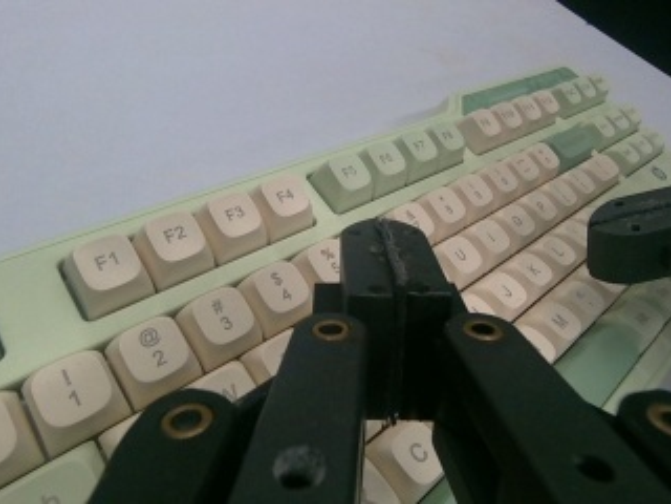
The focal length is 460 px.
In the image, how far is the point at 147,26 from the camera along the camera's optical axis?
0.830 ft

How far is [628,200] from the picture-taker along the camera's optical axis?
0.14 m

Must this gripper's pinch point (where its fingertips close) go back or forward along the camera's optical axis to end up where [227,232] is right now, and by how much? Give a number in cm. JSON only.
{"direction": "forward", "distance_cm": 2.1}

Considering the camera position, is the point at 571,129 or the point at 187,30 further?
the point at 187,30

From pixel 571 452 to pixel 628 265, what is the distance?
0.372 feet

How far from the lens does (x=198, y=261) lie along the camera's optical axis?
5.04 inches

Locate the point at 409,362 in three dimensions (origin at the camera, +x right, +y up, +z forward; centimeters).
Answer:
(1.3, -1.9, 7.8)

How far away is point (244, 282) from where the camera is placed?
0.424 feet

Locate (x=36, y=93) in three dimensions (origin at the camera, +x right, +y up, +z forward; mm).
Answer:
(-132, 70, 199)

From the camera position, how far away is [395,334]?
0.08 meters

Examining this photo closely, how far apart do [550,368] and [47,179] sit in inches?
7.24

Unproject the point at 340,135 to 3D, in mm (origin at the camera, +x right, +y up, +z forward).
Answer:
(3, 61, 240)

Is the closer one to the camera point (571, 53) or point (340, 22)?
point (340, 22)

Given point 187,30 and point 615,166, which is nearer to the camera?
point 615,166

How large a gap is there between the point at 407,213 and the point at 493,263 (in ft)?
0.13

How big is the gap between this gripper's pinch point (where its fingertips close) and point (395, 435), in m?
0.05

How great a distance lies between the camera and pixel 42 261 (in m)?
0.12

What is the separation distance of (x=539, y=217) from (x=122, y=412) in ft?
0.55

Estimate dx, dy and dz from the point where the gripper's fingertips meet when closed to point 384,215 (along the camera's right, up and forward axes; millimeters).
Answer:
(8, 15, 48)

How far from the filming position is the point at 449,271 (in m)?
0.16

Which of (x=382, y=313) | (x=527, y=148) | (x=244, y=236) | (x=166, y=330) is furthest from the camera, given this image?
(x=527, y=148)

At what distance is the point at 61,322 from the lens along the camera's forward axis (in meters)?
0.11

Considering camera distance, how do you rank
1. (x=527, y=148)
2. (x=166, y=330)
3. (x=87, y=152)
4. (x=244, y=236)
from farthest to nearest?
(x=527, y=148) > (x=87, y=152) > (x=244, y=236) > (x=166, y=330)

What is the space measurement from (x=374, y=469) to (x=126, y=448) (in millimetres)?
73

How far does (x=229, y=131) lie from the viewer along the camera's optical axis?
0.22 meters

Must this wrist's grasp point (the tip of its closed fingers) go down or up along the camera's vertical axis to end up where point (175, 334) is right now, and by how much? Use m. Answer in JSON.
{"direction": "down", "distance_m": 0.018}

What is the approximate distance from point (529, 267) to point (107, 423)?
0.475 feet
